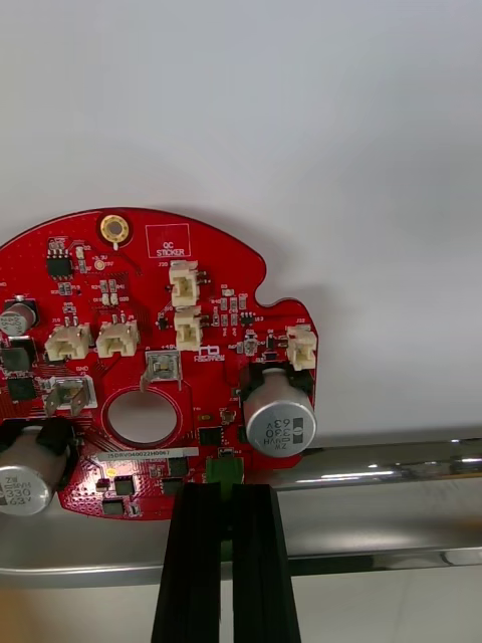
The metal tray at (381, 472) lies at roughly 14 cm from the camera.
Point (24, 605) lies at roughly 19 cm from the camera.
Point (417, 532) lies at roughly 13 cm from the camera.
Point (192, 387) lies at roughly 12 cm from the camera.
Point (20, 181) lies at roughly 10 cm from the camera.
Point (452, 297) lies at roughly 12 cm from the camera.
